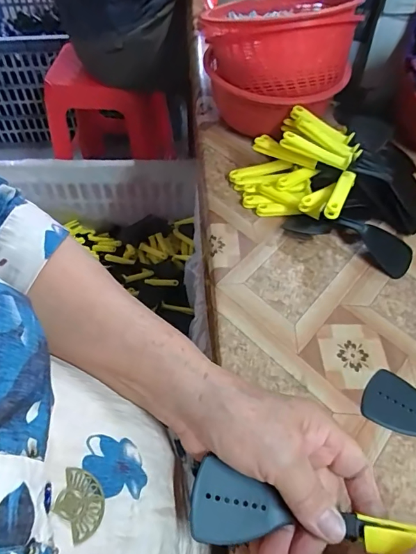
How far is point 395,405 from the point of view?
344 mm

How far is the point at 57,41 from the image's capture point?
1.412 metres

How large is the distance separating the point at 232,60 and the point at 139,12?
55.1cm

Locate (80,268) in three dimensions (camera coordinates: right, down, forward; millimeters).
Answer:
(-93, -6, 300)

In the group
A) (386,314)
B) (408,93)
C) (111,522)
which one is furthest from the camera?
(408,93)

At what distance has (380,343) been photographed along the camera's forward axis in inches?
14.97

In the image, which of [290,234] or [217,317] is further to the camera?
[290,234]

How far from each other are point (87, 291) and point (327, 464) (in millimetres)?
198

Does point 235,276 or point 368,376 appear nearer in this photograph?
point 368,376

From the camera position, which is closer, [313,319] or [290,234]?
[313,319]

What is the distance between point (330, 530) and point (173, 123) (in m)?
1.535

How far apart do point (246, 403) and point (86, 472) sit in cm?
10.1

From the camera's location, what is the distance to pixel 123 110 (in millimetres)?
1162

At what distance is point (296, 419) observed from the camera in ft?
0.843

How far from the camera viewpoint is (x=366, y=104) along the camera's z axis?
0.577 metres

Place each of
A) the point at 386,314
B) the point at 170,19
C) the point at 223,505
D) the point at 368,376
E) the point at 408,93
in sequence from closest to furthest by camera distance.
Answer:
1. the point at 223,505
2. the point at 368,376
3. the point at 386,314
4. the point at 408,93
5. the point at 170,19

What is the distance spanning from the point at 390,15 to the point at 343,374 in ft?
1.487

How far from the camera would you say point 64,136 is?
1250 millimetres

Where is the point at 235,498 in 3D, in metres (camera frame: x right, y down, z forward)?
(0.017, 0.140, 0.262)

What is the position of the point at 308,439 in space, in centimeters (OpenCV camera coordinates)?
(6.2, 10.2, 26.1)

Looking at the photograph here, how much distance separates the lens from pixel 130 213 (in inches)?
42.14

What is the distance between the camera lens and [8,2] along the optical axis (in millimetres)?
1768

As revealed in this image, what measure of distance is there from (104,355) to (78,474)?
79 millimetres
